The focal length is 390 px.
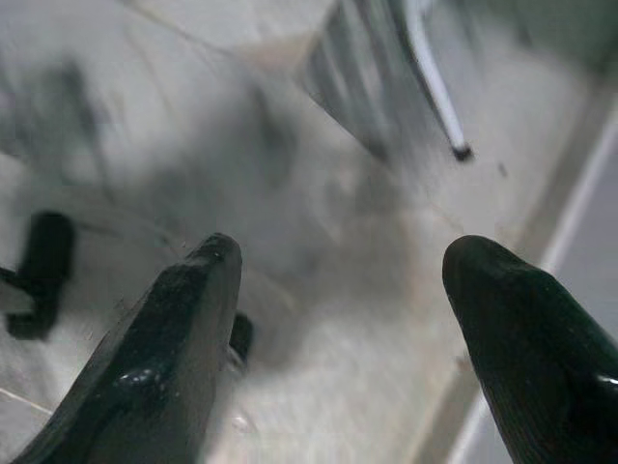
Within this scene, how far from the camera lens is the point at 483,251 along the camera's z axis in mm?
88

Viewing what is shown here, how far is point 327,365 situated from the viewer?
2.156 feet

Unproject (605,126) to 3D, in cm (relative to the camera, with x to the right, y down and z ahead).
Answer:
(57.0, -18.7, 74.5)

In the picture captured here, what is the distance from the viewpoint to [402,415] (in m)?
0.666

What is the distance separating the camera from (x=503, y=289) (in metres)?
0.073

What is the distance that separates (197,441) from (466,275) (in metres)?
0.066

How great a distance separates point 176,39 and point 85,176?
271 mm

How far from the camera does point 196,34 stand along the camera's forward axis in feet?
2.175

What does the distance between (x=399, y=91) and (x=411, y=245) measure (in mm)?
276

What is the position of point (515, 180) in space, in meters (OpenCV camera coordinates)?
(0.409, -0.087, 0.766)

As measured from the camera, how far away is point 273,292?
0.654 meters

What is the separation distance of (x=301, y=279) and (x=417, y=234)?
0.718ft

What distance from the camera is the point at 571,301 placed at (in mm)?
66

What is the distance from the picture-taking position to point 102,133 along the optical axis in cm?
63.8

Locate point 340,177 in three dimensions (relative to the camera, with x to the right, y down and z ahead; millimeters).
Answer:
(59, -82, 678)

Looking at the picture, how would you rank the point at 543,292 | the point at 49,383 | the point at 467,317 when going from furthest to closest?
the point at 49,383
the point at 467,317
the point at 543,292

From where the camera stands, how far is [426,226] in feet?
2.279

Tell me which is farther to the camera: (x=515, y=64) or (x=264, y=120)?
(x=515, y=64)

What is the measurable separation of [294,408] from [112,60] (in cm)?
64.5

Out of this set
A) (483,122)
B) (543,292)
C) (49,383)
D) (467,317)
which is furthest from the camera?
(483,122)

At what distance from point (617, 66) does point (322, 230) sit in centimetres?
68.7

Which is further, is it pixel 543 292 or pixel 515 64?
pixel 515 64

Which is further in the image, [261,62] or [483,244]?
[261,62]
